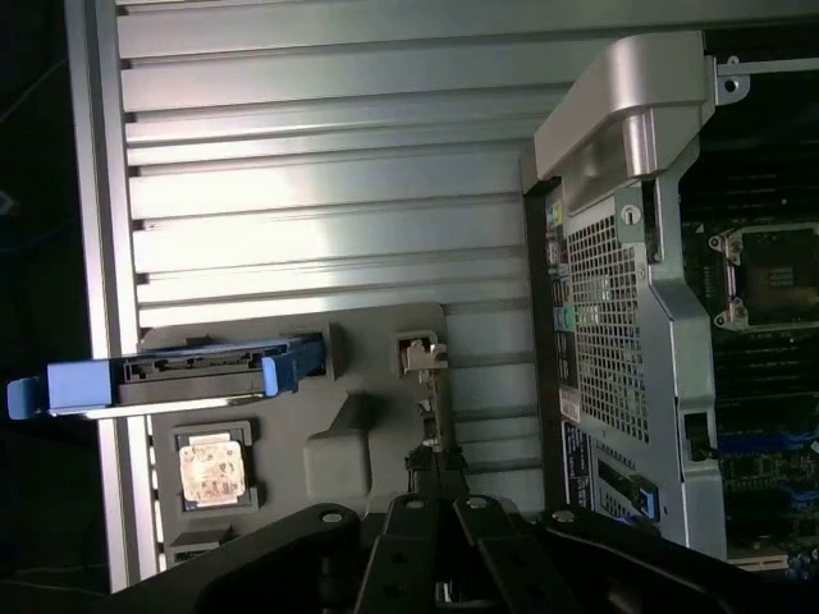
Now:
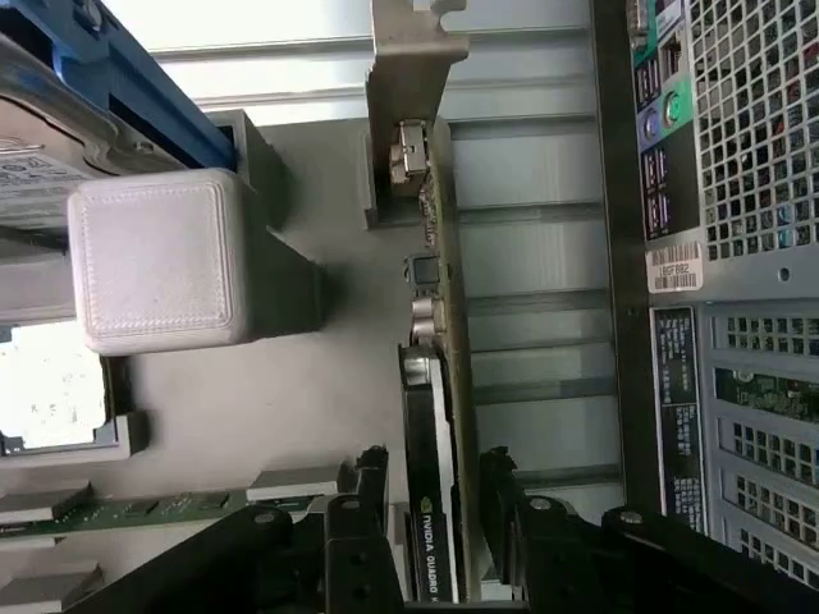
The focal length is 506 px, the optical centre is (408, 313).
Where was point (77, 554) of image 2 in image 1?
hidden
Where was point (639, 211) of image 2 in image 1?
[554, 365]
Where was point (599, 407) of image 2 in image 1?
[535, 475]
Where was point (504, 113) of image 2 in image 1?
[477, 297]
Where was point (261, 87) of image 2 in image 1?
[328, 283]
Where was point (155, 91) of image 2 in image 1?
[305, 359]
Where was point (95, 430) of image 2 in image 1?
[238, 496]
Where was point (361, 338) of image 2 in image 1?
[391, 436]
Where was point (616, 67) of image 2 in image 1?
[541, 280]
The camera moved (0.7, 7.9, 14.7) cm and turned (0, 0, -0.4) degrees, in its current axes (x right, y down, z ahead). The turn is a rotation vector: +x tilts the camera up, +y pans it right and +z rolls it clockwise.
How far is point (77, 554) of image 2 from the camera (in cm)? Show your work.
Same point in image 1: hidden, so can't triangulate
Depth by eye ≈ 21.1 cm
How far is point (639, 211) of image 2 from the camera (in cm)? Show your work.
Same point in image 1: (554, 365)
Lens distortion: small
Without the rotation = (554, 365) rotated by (0, 0, 0.4) degrees = (554, 366)
Parallax in y = 366 - 211 = 155 px
Pixels from centre = 366 - 313 = 53 px
Depth = (focal length · move down - pixels from centre · move ahead) / parallax = (506 · 7.9 - 53 · 14.7) / 155 = (3997.4 - 779.1) / 155 = 3218.3 / 155 = 20.8 cm
